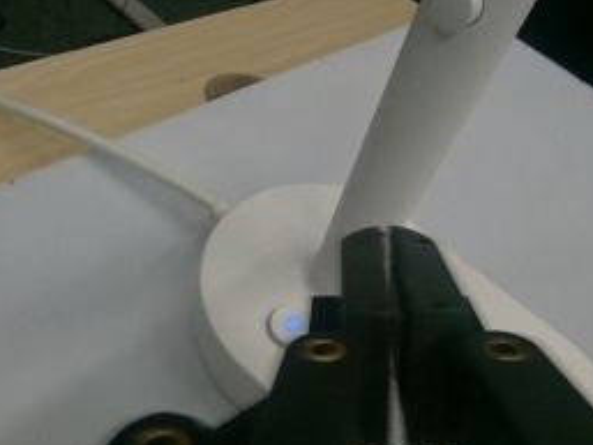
How far is the stem seen at 423,100 away from point 284,238 in centimetres?
9.0 cm

Which object has the greater depth, the stem seen at 423,100 or point 284,238?
point 284,238

Looking at this photo, would you say point 116,74 is nearer to the camera than point 437,35?
no

For this image, determine the depth of point 181,54. Use centimetres.
34.0 cm

Please determine how far apart point 1,42 and point 181,54 are. Use centimetres.
120.7 cm

Looking at this photo, what's the depth of point 571,264 in centimetres?
26.1 cm

